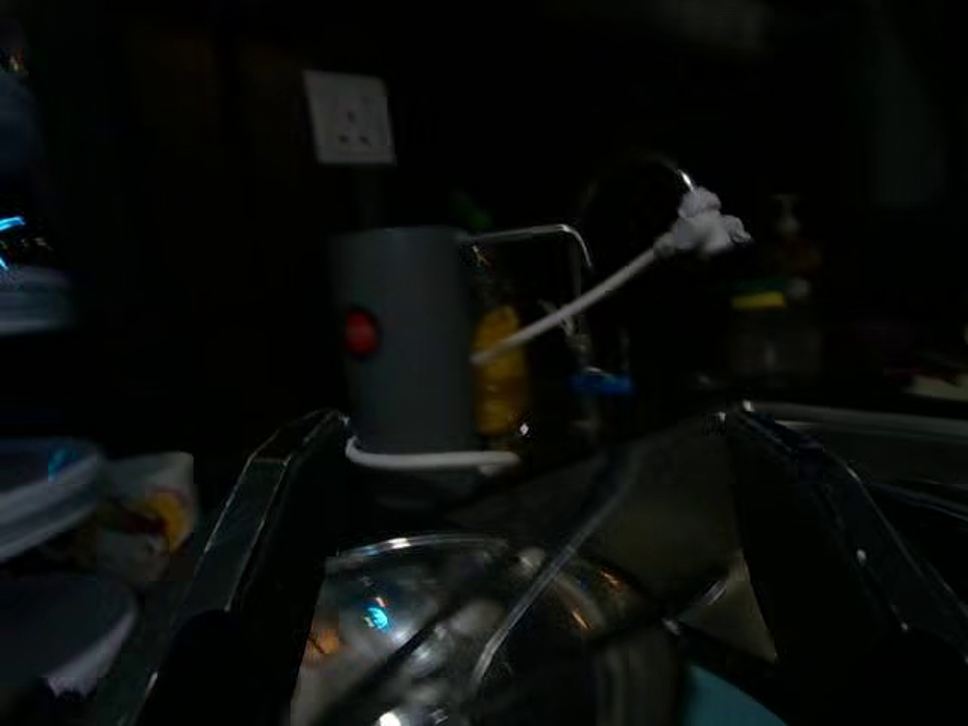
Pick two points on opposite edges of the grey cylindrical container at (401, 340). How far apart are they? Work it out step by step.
True size ≈ 11.2 cm
Edges: (343, 343), (468, 337)
Apparent size = sqrt((468 - 343)^2 + (343 - 337)^2) = 125 px
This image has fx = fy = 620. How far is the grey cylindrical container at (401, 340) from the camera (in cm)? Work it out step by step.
Distance from the camera = focal length * true size / apparent size = 620 * 11.2 / 125 = 55.6 cm
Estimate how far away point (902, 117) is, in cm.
94.0
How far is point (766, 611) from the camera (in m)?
0.095
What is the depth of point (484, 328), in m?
0.678
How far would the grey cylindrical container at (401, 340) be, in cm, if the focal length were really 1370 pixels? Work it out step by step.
Distance from the camera = focal length * true size / apparent size = 1370 * 11.2 / 125 = 122.8 cm
